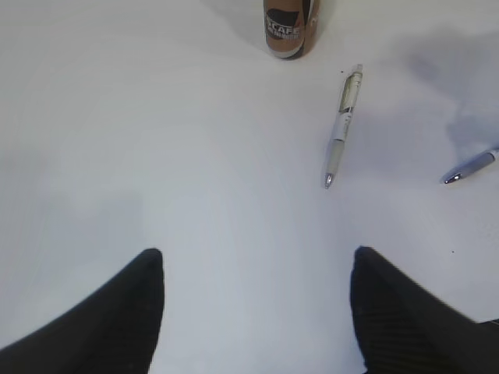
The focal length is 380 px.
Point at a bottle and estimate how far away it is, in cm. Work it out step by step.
Position in the image: (290, 19)
Opposite edges: (266, 29), (316, 29)
Span in the image = 316 - 266 = 50 px
Actual span ~ 5.3 cm
Depth = focal length * actual span / span in the image = 380 * 5.3 / 50 = 40.3 cm
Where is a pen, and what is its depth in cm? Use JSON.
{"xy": [352, 83], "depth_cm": 42.6}
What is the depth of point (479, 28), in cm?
43.9
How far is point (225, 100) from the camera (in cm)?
44.1
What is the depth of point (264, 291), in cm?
38.7
